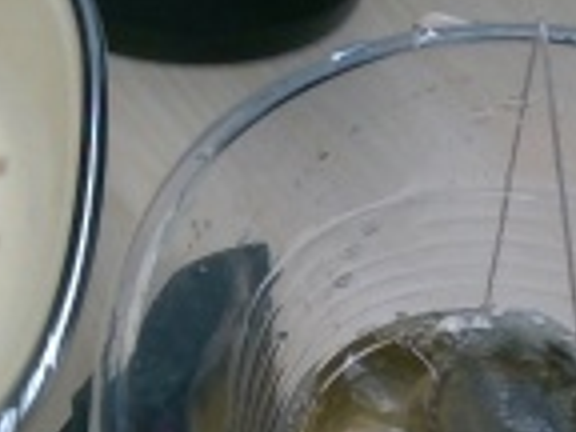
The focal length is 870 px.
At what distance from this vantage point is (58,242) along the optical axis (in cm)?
14.4

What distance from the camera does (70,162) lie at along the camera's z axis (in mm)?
153

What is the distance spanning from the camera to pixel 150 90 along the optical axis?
35.4 centimetres

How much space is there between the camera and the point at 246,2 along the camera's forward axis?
1.161 feet

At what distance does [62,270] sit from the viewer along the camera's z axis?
0.136 m

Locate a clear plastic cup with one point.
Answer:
(426, 170)

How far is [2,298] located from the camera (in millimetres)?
159

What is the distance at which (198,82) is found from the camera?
0.363 meters
